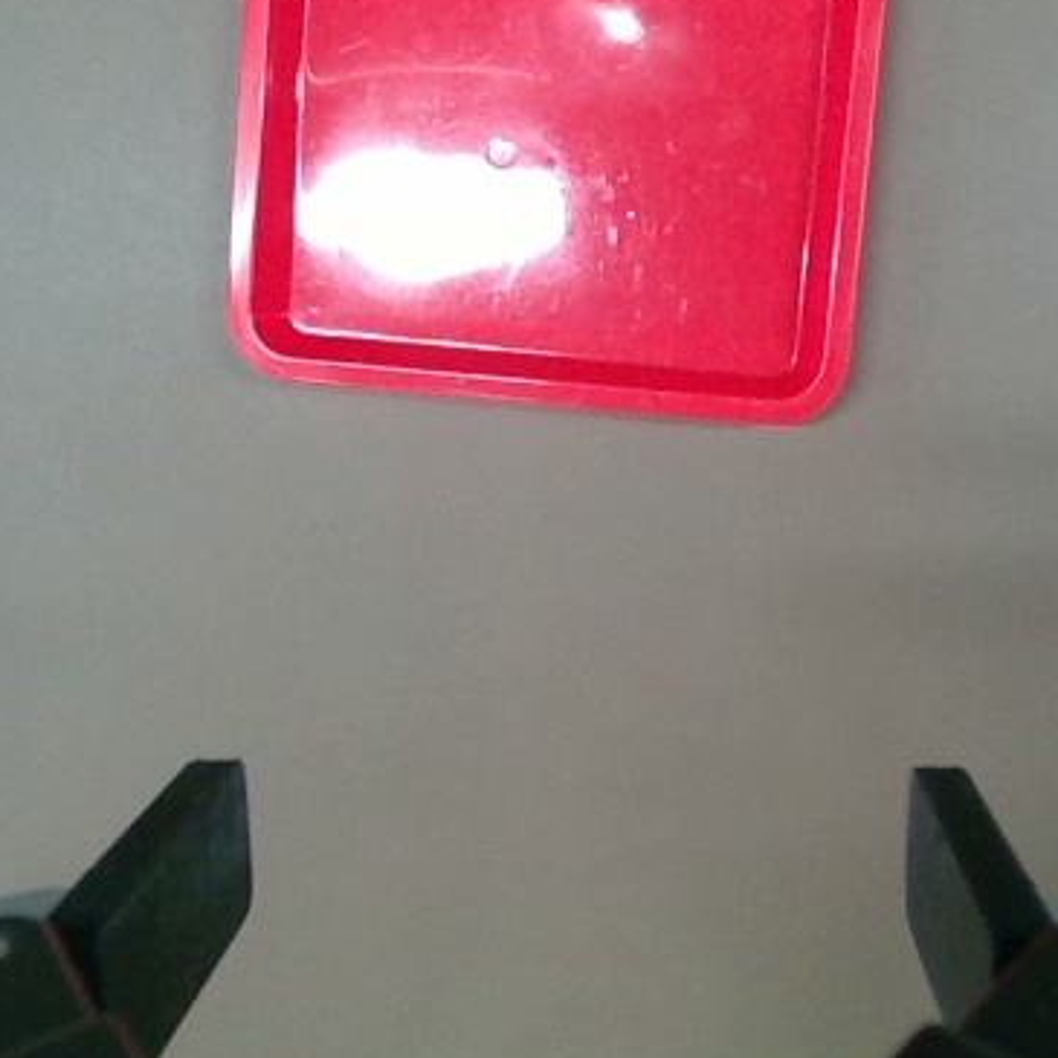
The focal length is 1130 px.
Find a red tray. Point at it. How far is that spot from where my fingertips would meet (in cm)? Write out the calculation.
Where the fingertips would meet: pixel (579, 834), depth ≈ 16.4 cm
Red tray: pixel (555, 140), depth ≈ 61.3 cm
Ahead = object depth - fingertip depth = 61.3 - 16.4 = 44.9 cm
Right of the fingertips ≈ -4.1 cm
Down from the fingertips ≈ -20.9 cm
Straight-line distance = √(ahead² + right² + down²) = √(44.9² + (-4.1)² + (-20.9)²) = 49.7 cm
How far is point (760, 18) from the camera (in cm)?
60.3
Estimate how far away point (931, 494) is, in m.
0.628
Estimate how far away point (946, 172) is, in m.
0.611
